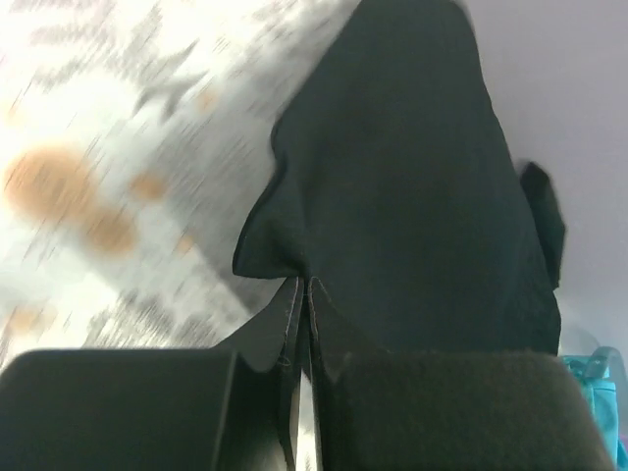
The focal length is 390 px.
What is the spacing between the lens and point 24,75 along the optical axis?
0.725 ft

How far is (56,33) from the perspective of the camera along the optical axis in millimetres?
232

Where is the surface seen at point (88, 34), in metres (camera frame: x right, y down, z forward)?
(-0.139, -0.130, 0.243)

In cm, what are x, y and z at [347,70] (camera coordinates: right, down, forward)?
(3.5, -14.1, 32.0)

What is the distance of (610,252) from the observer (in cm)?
58.2

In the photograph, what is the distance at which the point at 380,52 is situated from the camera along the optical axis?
0.336 metres

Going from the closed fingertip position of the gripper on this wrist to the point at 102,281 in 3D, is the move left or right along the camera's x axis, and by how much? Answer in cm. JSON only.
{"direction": "left", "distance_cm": 12.7}

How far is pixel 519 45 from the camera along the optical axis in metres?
0.478

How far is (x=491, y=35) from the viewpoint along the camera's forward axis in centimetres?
48.9

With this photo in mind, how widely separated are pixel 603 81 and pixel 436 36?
0.777 ft

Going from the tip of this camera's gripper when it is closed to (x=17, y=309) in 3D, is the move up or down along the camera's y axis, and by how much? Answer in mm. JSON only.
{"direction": "down", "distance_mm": 22}

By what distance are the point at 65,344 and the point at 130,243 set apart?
0.233ft

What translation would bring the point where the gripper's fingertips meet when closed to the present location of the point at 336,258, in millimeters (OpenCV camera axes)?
(24, -3, 142)

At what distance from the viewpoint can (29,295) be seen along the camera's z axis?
0.714 feet

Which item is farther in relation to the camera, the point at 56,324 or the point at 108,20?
the point at 108,20

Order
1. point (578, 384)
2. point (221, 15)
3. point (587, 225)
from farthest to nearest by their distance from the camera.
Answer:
1. point (587, 225)
2. point (221, 15)
3. point (578, 384)

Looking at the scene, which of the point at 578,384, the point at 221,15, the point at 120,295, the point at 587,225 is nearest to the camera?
the point at 578,384

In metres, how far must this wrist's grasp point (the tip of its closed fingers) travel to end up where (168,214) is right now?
0.158

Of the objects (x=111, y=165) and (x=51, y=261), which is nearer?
(x=51, y=261)

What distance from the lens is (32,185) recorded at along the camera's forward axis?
0.221 m

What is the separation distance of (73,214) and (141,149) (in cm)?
6.1

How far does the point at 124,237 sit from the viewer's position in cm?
25.1

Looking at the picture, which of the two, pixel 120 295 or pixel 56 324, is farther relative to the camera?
pixel 120 295

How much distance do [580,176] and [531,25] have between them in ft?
0.722

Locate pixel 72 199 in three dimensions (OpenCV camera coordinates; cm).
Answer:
(-14.3, -2.4, 23.3)

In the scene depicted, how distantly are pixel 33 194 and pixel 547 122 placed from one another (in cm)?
58.5

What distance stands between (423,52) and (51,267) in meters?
0.354
